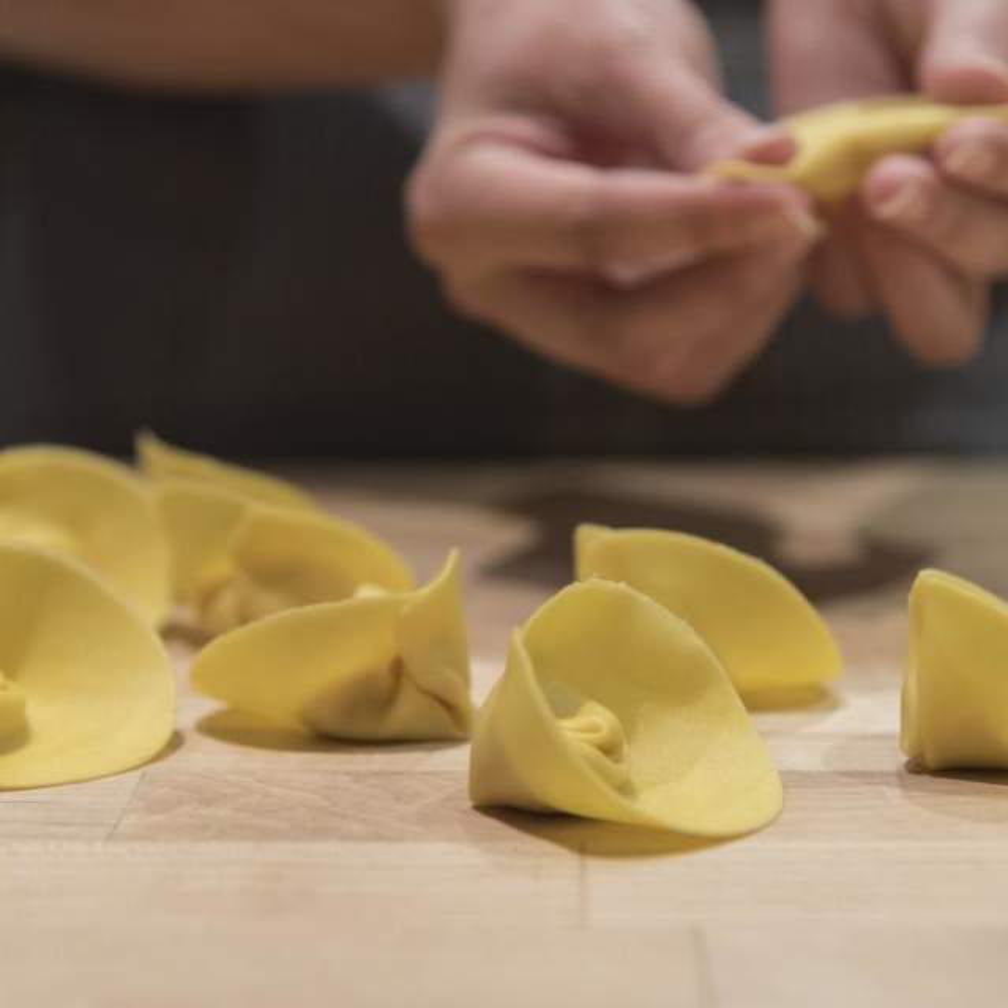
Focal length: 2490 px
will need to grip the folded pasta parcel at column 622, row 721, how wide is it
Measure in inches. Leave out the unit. 2.0
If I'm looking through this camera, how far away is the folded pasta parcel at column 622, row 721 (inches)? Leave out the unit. 17.4
